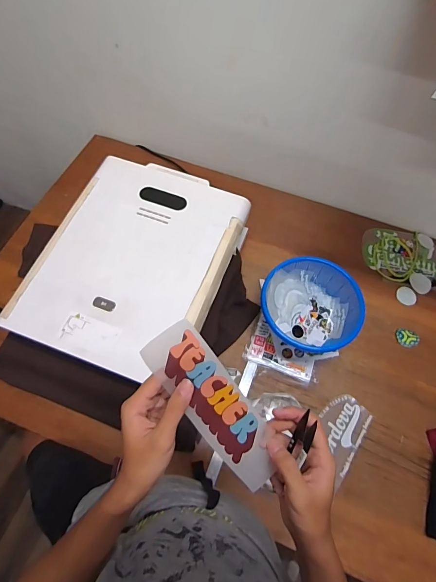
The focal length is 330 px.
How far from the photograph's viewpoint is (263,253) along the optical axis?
0.979 metres

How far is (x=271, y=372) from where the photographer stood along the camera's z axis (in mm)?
816

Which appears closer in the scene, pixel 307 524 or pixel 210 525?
pixel 307 524

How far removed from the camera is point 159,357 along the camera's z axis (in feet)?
1.105

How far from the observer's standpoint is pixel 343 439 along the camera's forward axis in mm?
758

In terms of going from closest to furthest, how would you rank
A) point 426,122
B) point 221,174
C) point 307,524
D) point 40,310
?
1. point 307,524
2. point 40,310
3. point 426,122
4. point 221,174

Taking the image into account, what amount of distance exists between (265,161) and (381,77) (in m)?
0.380

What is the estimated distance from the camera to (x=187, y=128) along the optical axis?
1.148 metres

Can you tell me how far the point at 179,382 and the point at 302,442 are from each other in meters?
0.145

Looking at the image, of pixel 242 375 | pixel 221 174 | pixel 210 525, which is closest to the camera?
pixel 210 525

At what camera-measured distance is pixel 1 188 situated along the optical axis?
1915 mm

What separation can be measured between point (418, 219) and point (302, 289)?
1.610ft

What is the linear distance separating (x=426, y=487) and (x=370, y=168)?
2.845 feet

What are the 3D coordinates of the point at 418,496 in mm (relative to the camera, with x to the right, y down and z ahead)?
(434, 445, 708)

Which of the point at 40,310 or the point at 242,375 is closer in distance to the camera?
the point at 40,310

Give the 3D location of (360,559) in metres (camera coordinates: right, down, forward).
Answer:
(0.288, 0.541, 0.655)

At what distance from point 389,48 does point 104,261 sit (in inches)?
34.04

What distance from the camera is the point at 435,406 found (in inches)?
31.35

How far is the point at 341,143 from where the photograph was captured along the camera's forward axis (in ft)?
3.345

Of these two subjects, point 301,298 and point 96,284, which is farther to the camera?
point 301,298

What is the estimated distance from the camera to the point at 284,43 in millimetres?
931

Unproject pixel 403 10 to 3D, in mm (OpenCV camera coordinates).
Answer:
(422, -639, 769)

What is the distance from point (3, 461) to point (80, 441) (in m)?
0.905
